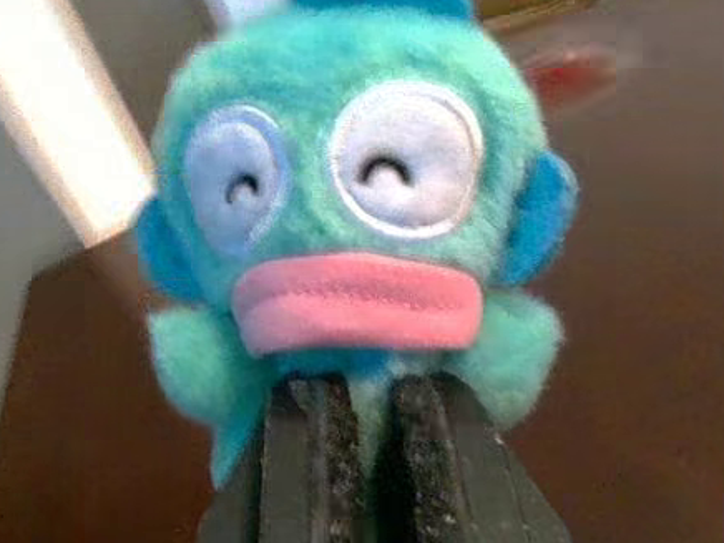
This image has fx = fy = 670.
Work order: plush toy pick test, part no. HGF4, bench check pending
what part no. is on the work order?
The part no. on the work order is HGF4.

How far is the charm located at (354, 243) from me, looking through this camera, in millimeters?
91 millimeters

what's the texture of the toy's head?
soft and fuzzy, like plush

Judge whether the surface at (296, 462) lies more than 93 millimeters away from the camera.
no

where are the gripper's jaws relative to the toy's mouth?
The gripper's jaws are just below the toy's mouth.

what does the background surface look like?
It's a plain dark brown surface, out of focus.

How far does the surface at (278, 100) lie from the point of view of this shot, in millimeters?
95 millimeters

What is the depth value of the surface at (55, 133), in millimeters?
505 millimeters

